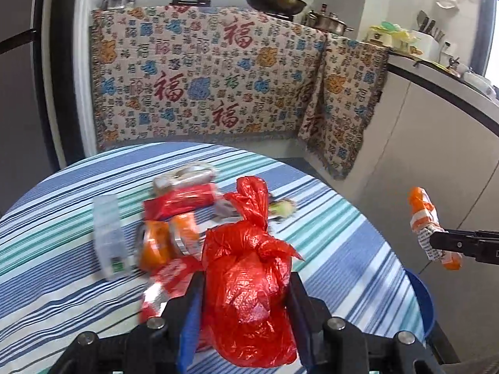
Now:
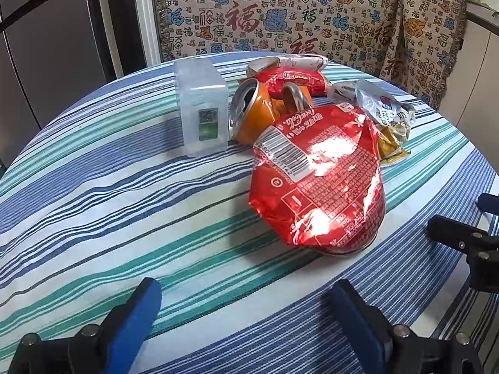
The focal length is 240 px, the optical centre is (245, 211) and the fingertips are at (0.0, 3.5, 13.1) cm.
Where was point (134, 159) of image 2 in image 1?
[74, 277]
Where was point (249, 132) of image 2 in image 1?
[143, 265]
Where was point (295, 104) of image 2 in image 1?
[173, 246]
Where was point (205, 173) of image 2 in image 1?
[120, 294]
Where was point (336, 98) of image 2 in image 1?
[220, 212]
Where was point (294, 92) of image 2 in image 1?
[173, 235]
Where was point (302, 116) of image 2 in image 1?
[172, 266]
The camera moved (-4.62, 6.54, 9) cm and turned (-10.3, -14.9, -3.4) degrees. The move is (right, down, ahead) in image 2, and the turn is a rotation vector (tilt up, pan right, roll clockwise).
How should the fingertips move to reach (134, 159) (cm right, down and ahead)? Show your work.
Match in image 1: (74, 277)
Lens distortion: too large to triangulate
Estimated depth ≈ 17.8 cm
Right of the camera ≈ -9.1 cm
Down from the camera ≈ -4.3 cm
From the fingertips = (right, down, depth) − fingertips = (-9.1, -4.3, 17.8) − (0.0, 3.5, 13.1) = (-9.1, -7.8, 4.7) cm
Between the fingers? no
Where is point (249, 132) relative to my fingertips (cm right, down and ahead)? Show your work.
Match in image 1: (143, 265)
Lens distortion: too large to triangulate
Estimated depth ≈ 17.2 cm
Right of the camera ≈ 0.3 cm
Down from the camera ≈ -5.9 cm
From the fingertips = (right, down, depth) − fingertips = (0.3, -5.9, 17.2) − (0.0, 3.5, 13.1) = (0.3, -9.4, 4.1) cm
Between the fingers? no
